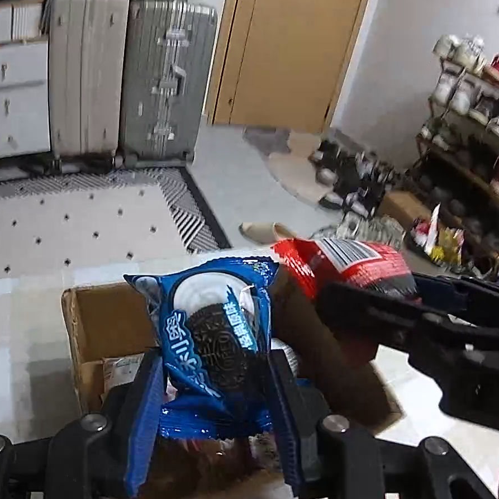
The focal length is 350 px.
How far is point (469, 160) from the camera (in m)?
1.48
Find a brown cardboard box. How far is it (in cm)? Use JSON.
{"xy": [400, 204], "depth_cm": 162.4}
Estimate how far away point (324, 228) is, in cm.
168.7
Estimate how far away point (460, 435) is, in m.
0.33
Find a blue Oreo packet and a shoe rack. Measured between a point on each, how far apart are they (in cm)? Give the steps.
Blue Oreo packet: at (211, 315), depth ≈ 11.9 cm
Shoe rack: at (493, 260), depth ≈ 140.7 cm
Offset across the image ≈ 147.1 cm
Depth offset = 140.7 − 11.9 = 128.8 cm
Straight-line distance = √(offset across the image² + depth offset²) = √(147.1² + 128.8²) = 195.5 cm
